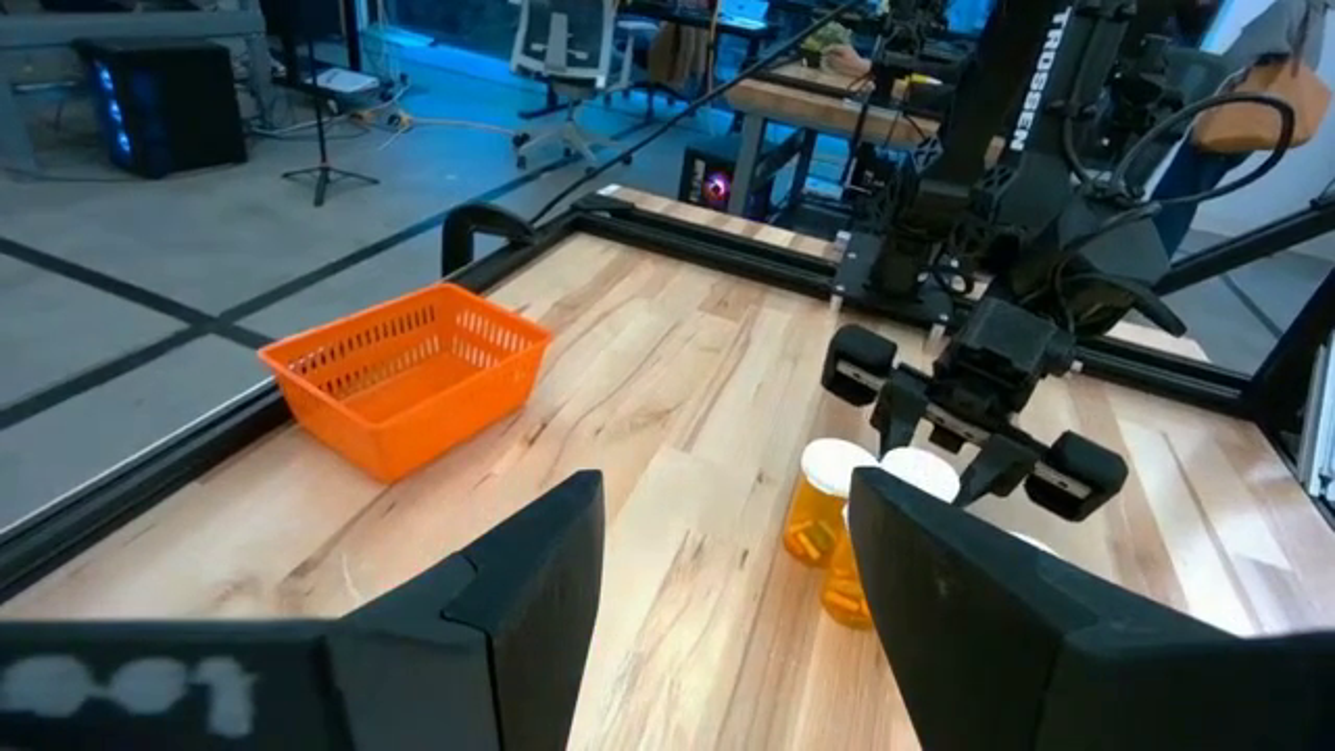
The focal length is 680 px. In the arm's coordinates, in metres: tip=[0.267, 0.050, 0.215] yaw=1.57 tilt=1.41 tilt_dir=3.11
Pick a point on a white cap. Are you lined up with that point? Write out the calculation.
White cap: pixel (831, 457)
Where the gripper would land if it went straight down: below the picture
Error right in the picture ≈ 0.104 m
Error up in the picture ≈ 0.226 m
Picture right, in the arm's axes = (cos(yaw), sin(yaw)) = (cos(1.57), sin(1.57)) = (0.001, 1.000)
Picture up, in the arm's axes = (-sin(yaw), cos(yaw)) = (-1.000, 0.001)
Move = error right × picture right + error up × picture up = 0.104 × (0.001, 1.000) + 0.226 × (-1.000, 0.001) = (-0.226, 0.104) m
New position = tip + move = (0.267, 0.050) + (-0.226, 0.104) = (0.041, 0.154) m
Length of the move = √((-0.226)² + 0.104²) = 0.249 m
Lined up (within 0.02 m)? 0.249 ≥ 0.02, so no
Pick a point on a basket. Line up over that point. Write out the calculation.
Basket: pixel (414, 372)
Where the gripper would land if it went straight down: below the picture
Error right in the picture ≈ -0.168 m
Error up in the picture ≈ 0.349 m
Picture right, in the arm's axes = (cos(yaw), sin(yaw)) = (cos(1.57), sin(1.57)) = (0.001, 1.000)
Picture up, in the arm's axes = (-sin(yaw), cos(yaw)) = (-1.000, 0.001)
Move = error right × picture right + error up × picture up = -0.168 × (0.001, 1.000) + 0.349 × (-1.000, 0.001) = (-0.349, -0.168) m
New position = tip + move = (0.267, 0.050) + (-0.349, -0.168) = (-0.082, -0.118) m
Length of the move = √((-0.349)² + (-0.168)²) = 0.387 m
Lined up already (within 0.02 m)? 0.387 ≥ 0.02, so no
